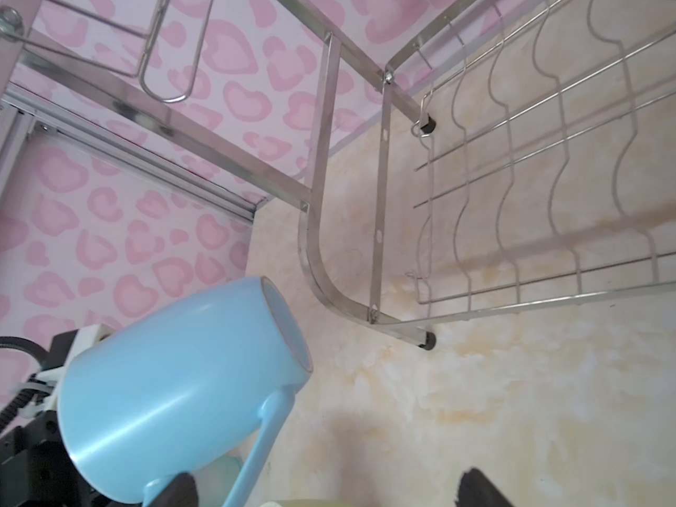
1. Laying a cloth over one half of the frame, left or right, which half leaves the blue mug covered?
left
2. Should someone push the blue mug rightward, as the camera sees it, to bring it within the gripper's reach?
yes
